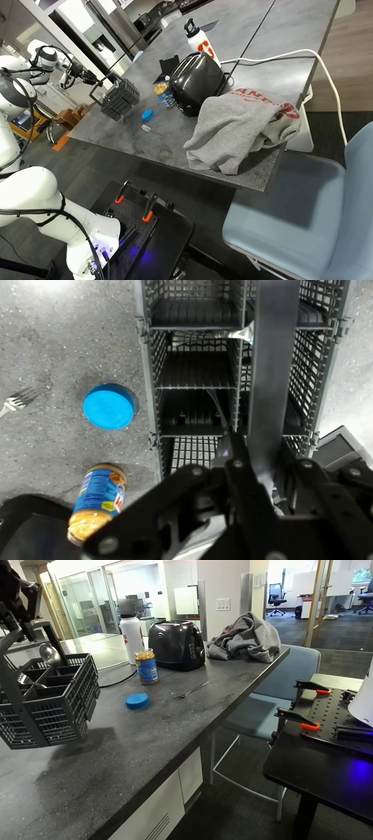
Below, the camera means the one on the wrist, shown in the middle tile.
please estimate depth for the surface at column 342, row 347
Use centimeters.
Approximately 39 cm.
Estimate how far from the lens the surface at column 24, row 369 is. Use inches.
I'd estimate 16 in.
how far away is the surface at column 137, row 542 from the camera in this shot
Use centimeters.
Its depth is about 8 cm.
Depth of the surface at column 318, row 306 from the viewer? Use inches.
9 in.
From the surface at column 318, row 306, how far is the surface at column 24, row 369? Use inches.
My estimate is 15 in.
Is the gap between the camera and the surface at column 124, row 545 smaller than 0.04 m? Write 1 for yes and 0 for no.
0
